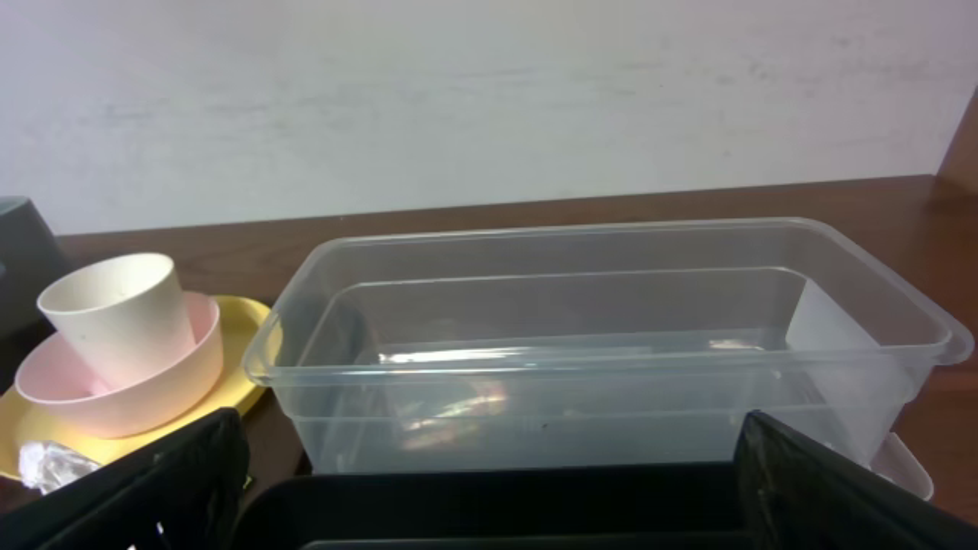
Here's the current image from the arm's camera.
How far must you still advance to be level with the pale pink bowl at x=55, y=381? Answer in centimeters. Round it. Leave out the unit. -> 18
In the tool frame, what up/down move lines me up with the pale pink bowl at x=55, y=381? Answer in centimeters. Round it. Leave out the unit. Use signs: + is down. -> 12
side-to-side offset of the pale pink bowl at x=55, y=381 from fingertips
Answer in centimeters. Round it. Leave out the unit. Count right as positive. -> -28
